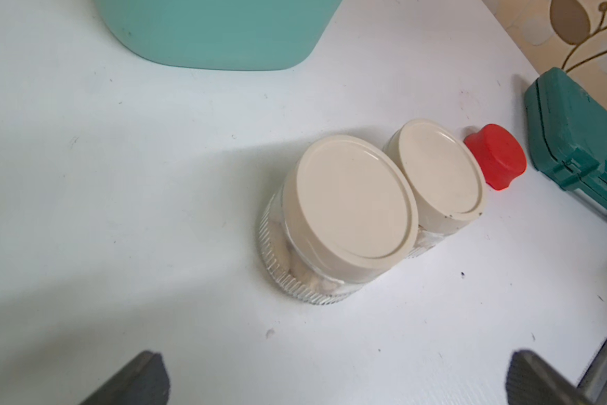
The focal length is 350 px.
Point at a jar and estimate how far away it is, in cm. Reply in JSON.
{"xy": [340, 216], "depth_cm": 18.4}
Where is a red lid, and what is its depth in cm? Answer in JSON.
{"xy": [496, 149], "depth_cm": 38.1}
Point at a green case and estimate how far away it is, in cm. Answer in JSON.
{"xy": [586, 151], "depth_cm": 42.9}
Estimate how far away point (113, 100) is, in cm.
23.1
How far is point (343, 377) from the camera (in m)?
0.21
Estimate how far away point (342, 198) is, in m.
0.19
